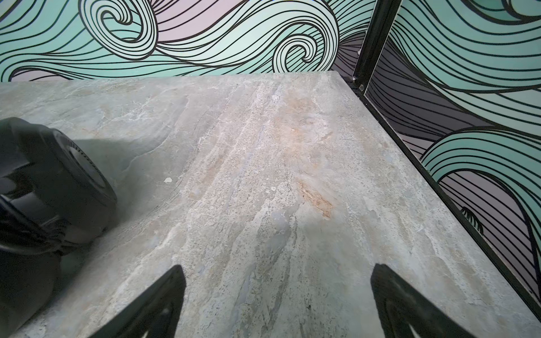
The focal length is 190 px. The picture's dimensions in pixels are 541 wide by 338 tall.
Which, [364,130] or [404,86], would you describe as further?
[404,86]

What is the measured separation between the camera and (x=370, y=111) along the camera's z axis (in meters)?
0.34

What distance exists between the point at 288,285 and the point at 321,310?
3.0 cm

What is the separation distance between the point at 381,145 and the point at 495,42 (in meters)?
0.16

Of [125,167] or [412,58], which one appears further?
[412,58]

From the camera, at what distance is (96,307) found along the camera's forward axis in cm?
14.5

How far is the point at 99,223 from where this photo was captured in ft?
0.50

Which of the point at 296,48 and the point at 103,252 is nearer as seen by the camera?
the point at 103,252

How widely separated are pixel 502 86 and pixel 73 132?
0.55 meters

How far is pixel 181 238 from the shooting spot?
7.13 inches

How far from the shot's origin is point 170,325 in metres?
0.08

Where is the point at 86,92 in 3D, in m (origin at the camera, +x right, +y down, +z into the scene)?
(-0.331, -0.119, 0.327)

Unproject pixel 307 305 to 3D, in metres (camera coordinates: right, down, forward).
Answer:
(0.024, 0.105, 0.153)

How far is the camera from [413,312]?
0.233 feet

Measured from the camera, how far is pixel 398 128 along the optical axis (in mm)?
372

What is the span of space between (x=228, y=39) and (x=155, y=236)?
352 millimetres

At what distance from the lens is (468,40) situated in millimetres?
250

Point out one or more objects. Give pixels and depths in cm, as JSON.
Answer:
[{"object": "black ear cup", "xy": [58, 181], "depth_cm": 13.1}]
